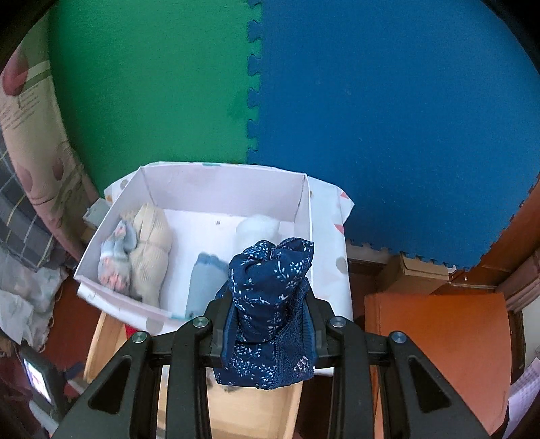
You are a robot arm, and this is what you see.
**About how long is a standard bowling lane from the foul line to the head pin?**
It is 60 feet, or about 18.3 metres, long.

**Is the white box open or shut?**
Open

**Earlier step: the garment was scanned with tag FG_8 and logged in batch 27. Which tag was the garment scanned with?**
The garment was scanned with tag FG_8.

**What distance separates the surface at [269, 148] from the camera? Roughly is fine. Tell me briefly.**
It's 45 centimetres away.

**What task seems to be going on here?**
The gripper seems to be moving rolled clothes into or out of a box.

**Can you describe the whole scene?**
A black gripper holds a bundle of dark, patterned cloth near an open white box with several soft bundles inside. Green and blue mats with interlocking edges lie behind the box. There is a reddish-orange surface on the right and some patterned fabric on the left.

**Please tell me the depth of the beige roll @ [152, 250] as seen from the camera. Roughly is fine. Tell me briefly.**
26 centimetres, roughly.

**Answer this for the image: the light blue roll @ [203, 284] closer to the camera than the white cardboard box @ [223, 182]?**
yes

